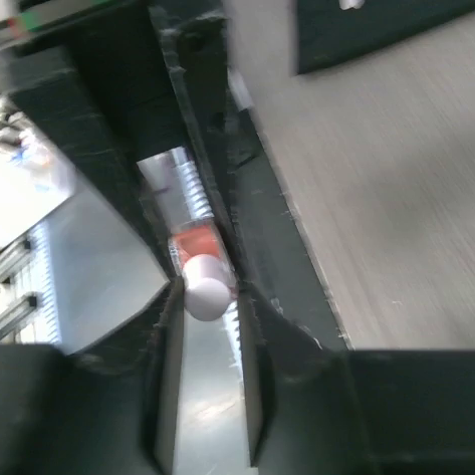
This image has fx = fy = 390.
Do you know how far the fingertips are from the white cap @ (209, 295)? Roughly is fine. 2cm
